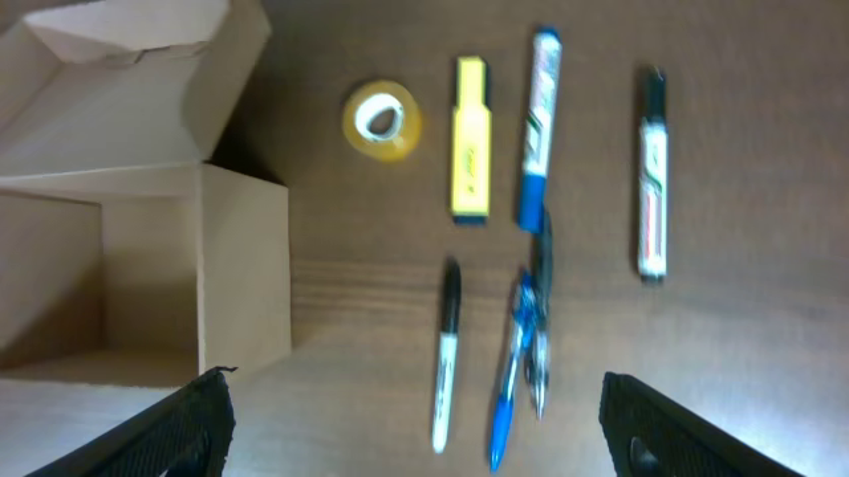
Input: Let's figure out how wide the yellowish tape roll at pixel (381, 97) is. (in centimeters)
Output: 5.8
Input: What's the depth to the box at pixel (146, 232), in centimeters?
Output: 37.9
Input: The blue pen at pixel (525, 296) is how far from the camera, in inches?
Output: 11.8
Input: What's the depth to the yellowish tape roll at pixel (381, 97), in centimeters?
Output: 31.6
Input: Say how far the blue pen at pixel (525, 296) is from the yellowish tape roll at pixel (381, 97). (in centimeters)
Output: 17.7
